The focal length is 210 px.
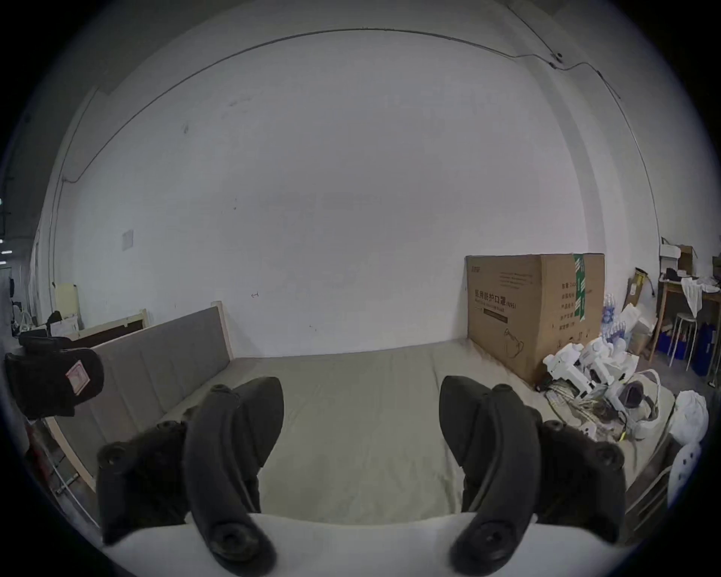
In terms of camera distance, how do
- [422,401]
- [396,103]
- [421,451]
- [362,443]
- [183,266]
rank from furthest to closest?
[183,266] → [396,103] → [422,401] → [362,443] → [421,451]

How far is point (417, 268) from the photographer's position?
1.151 meters

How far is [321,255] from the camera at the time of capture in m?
1.141

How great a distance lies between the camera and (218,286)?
115.1 centimetres

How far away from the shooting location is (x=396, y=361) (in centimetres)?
100.6

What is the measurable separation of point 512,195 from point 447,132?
22.85 inches

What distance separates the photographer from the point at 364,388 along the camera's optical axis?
31.54 inches

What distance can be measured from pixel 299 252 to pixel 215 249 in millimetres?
575

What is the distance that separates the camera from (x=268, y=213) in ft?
3.641

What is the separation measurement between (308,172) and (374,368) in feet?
3.652

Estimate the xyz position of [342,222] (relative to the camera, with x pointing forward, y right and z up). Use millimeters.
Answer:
(1119, -98, 363)

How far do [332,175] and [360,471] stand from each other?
1292 mm

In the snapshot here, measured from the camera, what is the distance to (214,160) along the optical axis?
105.7 centimetres

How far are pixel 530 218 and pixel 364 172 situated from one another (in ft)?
3.684

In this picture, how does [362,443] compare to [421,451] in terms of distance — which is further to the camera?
[362,443]

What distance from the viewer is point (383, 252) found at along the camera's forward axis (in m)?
1.139

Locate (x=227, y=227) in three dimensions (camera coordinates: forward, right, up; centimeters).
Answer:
(111.3, -82.0, 38.1)

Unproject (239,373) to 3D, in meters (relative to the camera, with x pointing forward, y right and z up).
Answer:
(0.963, -0.647, -0.453)

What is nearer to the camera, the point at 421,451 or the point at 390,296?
the point at 421,451

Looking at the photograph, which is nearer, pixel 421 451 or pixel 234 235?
pixel 421 451

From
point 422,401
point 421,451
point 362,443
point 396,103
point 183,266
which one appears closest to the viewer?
point 421,451

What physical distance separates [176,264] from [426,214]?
167.5cm

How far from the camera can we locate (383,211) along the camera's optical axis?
43.70 inches
